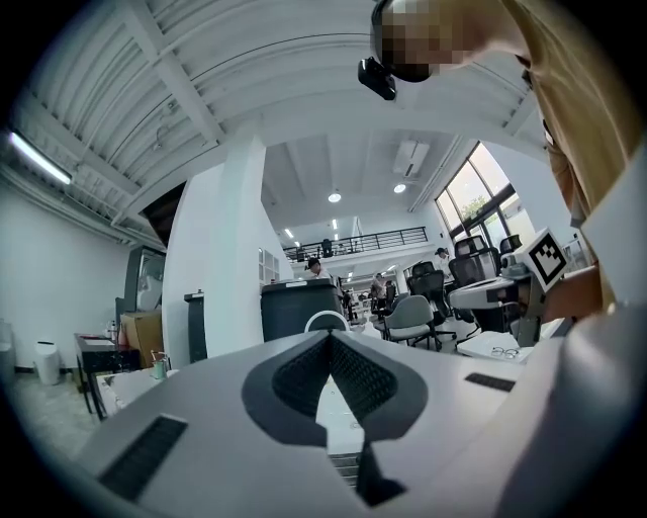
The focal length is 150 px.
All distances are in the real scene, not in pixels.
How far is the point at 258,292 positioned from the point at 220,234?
1.331 feet

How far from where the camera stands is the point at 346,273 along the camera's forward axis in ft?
20.61

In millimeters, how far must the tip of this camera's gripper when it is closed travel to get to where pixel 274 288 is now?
861

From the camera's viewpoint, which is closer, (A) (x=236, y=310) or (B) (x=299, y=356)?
(B) (x=299, y=356)

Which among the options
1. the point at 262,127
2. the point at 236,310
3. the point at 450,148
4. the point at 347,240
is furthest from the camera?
the point at 347,240

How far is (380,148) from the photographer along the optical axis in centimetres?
403.8

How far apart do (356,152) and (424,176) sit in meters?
2.73

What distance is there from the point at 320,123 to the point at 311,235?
5434 mm

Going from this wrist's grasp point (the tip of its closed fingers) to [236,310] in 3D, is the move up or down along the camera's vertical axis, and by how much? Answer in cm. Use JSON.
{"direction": "down", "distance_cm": 20.0}

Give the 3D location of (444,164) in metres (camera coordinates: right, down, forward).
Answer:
(3.783, -3.002, 3.745)

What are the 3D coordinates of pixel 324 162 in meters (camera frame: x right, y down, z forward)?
(-0.087, -3.116, 4.527)

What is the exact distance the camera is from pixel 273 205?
5952mm

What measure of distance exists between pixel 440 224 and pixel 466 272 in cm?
524.6

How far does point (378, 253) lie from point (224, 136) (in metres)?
5.70

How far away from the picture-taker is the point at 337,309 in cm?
98.9

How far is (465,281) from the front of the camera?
1171mm

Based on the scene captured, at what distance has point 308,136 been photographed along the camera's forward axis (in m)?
1.20

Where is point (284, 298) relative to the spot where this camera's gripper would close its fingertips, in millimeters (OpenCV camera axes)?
(-275, 210, 824)

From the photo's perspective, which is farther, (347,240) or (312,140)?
(347,240)

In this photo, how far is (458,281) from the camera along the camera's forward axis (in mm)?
1201

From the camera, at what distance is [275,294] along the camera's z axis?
0.94 meters

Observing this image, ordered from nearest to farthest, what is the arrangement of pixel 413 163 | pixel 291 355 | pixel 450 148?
pixel 291 355, pixel 450 148, pixel 413 163

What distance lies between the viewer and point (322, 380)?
9.1 cm

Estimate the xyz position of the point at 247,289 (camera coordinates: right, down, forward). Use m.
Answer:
(-0.431, 0.176, 0.765)

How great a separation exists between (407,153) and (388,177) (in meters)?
1.24

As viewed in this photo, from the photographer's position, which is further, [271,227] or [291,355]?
[271,227]

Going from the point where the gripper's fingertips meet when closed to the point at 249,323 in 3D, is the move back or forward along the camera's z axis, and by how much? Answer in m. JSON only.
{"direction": "forward", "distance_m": 0.611}
